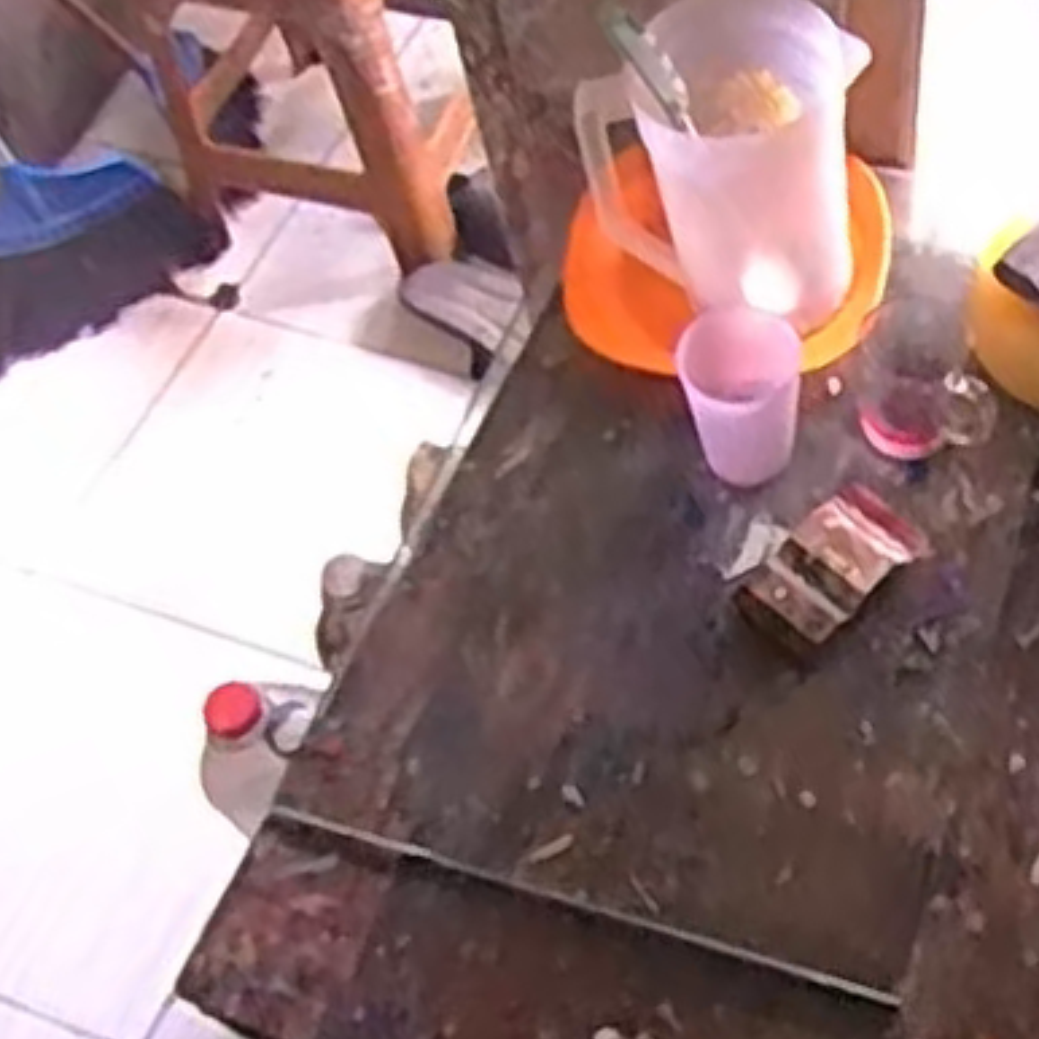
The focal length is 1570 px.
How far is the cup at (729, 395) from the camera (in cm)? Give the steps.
Edges: (737, 302), (737, 488)
Physical size ≈ 12.0 cm
Size in pixels = 488 − 302 = 186 px
Depth = focal length × physical size ÷ size in pixels = 1570 × 12.0 ÷ 186 = 101.3 cm
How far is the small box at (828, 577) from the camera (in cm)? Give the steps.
Edges: (764, 626), (889, 506)
Physical size ≈ 10.7 cm
Size in pixels = √((889 − 764)² + (626 − 506)²) = 173 px
Depth = focal length × physical size ÷ size in pixels = 1570 × 10.7 ÷ 173 = 97.1 cm
